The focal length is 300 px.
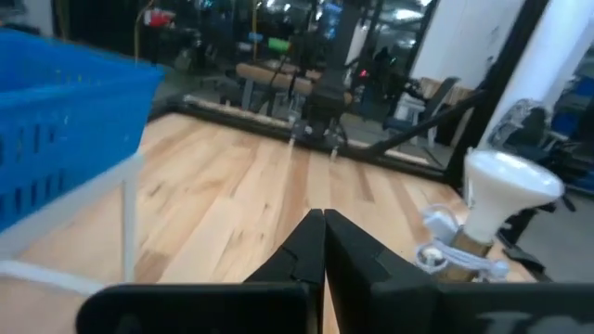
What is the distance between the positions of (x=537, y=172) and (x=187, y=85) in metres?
4.25

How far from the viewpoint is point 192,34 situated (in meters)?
3.88

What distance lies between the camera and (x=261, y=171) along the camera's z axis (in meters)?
0.56

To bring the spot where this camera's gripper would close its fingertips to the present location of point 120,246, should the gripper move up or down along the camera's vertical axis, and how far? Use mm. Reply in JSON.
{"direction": "down", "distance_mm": 60}

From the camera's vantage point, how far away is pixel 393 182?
687 mm

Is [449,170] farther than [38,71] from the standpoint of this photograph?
Yes

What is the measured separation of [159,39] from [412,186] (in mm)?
4217

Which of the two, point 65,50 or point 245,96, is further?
point 245,96

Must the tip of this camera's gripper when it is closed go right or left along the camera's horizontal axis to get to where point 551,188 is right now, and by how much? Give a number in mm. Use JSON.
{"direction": "right", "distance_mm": 246}

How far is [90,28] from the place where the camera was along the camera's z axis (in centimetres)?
381.9

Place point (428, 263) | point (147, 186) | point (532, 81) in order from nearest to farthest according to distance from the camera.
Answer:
point (428, 263)
point (147, 186)
point (532, 81)

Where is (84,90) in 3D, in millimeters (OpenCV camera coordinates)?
(-94, -35, 131)

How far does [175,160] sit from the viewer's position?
1.696 ft

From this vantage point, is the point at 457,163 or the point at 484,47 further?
the point at 484,47

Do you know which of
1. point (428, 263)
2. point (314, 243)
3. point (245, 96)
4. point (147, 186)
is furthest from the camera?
point (245, 96)

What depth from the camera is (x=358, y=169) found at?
709mm

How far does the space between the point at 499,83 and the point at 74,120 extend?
77.1 cm

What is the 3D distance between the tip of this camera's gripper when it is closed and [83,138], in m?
0.12

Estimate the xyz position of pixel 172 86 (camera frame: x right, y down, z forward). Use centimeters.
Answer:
(-164.9, -108.4, 389.4)

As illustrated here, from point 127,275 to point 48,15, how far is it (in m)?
4.24

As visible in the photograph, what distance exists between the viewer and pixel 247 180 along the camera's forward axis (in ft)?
1.70

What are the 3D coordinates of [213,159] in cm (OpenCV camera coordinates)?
(-16.0, -2.1, 56.4)

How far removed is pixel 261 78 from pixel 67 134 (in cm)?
194.7

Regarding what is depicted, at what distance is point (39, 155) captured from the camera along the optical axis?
120 millimetres

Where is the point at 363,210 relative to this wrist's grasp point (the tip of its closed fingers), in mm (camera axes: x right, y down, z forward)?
(102, 51, 413)

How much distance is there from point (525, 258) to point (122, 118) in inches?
23.58

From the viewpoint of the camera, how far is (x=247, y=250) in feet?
1.16
